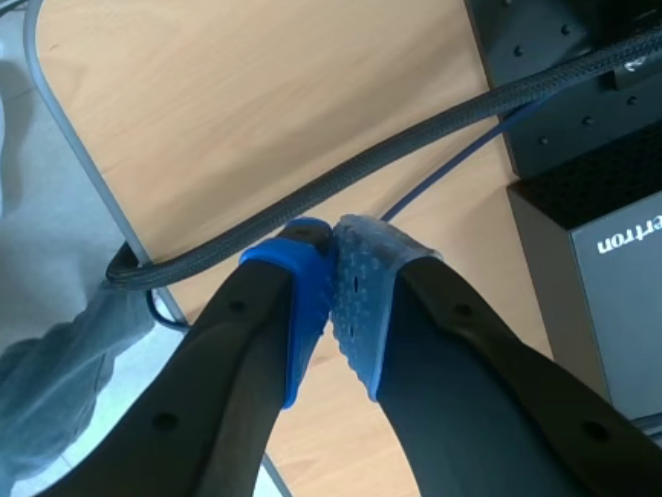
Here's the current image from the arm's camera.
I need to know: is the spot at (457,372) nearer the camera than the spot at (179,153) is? Yes
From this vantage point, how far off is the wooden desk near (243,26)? 33.0 centimetres
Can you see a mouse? No
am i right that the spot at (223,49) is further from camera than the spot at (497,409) Yes
